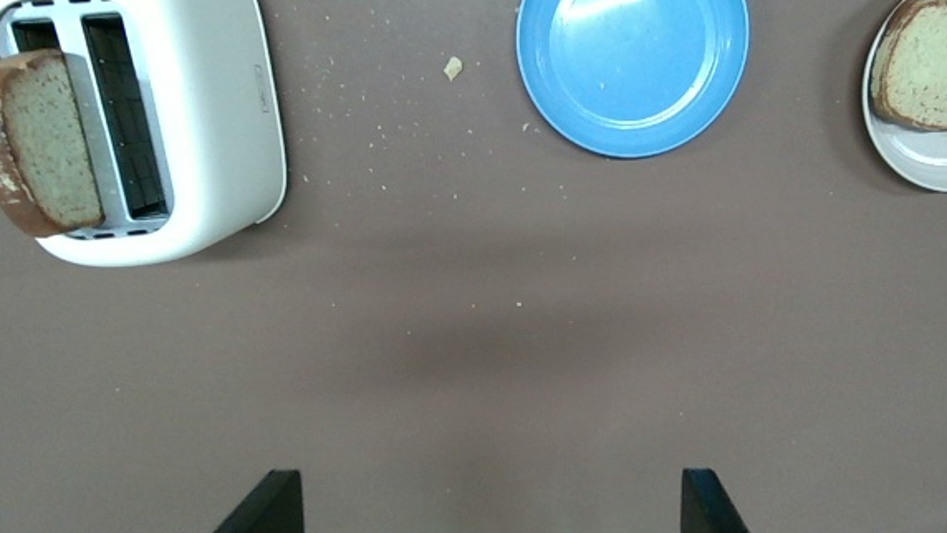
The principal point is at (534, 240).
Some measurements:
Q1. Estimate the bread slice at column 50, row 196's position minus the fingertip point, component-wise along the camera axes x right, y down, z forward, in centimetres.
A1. [-27.2, -8.8, 20.7]

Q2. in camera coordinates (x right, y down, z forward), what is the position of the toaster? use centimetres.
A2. [-23.5, -13.8, 39.2]

